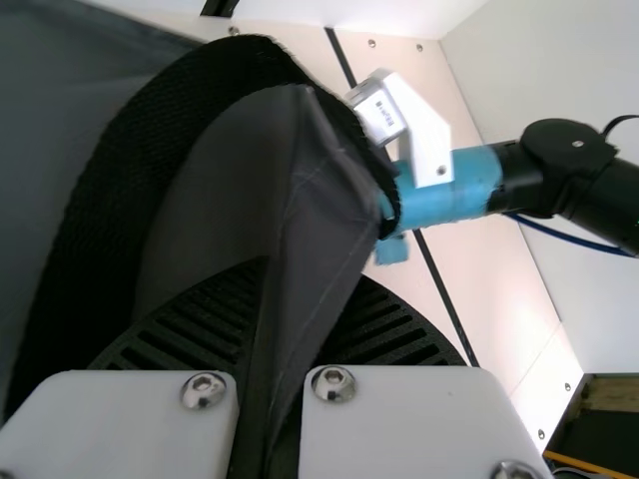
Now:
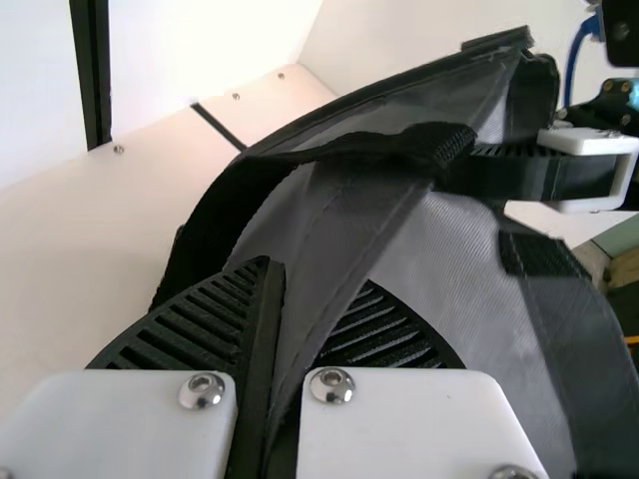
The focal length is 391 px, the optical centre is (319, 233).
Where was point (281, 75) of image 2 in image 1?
[419, 46]
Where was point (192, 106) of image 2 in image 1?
[325, 28]
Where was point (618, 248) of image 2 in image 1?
[605, 371]
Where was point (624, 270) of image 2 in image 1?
[605, 395]
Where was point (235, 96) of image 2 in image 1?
[370, 42]
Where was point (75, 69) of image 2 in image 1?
out of view
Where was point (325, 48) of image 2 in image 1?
[479, 40]
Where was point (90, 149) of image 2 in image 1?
[204, 14]
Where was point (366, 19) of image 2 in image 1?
[549, 27]
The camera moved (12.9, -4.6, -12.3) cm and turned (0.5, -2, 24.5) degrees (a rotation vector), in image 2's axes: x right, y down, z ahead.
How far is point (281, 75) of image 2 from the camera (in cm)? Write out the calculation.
Same point in image 1: (419, 46)
Lens distortion: small
With the camera's turn undone = (419, 46) rotated by (-0.5, 2, -24.5) degrees = (346, 22)
Parallax in x = 346 - 281 = 65 px
Pixels from centre = 346 - 319 = 27 px
Depth = (focal length * move right - pixels from centre * move ahead) / parallax = (391 * 12.9 - 27 * (-12.3)) / 65 = (5043.9 - (-332.1)) / 65 = 5376 / 65 = 82.7 cm
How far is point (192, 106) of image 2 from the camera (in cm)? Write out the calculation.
Same point in image 1: (325, 28)
Lens distortion: small
With the camera's turn undone = (325, 28) rotated by (-0.5, 2, -24.5) degrees = (254, 46)
Parallax in x = 254 - 192 = 62 px
Pixels from centre = 254 - 319 = -65 px
Depth = (focal length * move right - pixels from centre * move ahead) / parallax = (391 * 12.9 - (-65) * (-12.3)) / 62 = (5043.9 - 799.5) / 62 = 4244.4 / 62 = 68.5 cm
